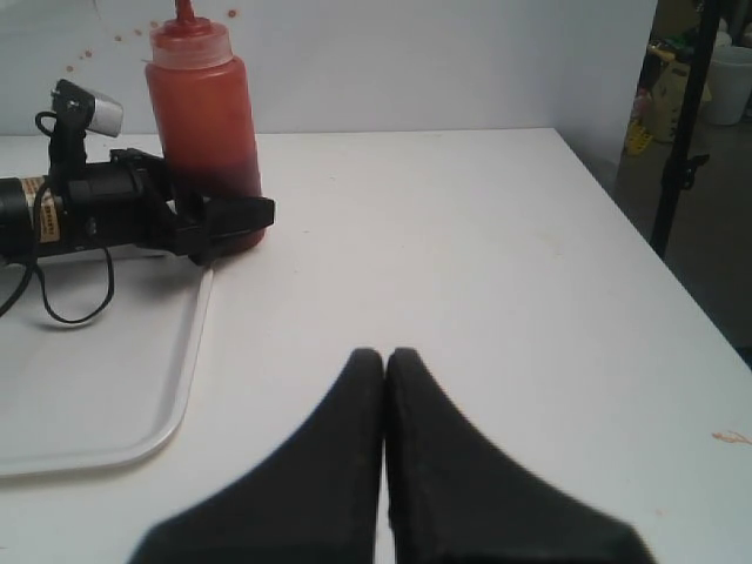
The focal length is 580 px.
Point to the tray.

<94, 388>

Is a bottle visible?

Yes

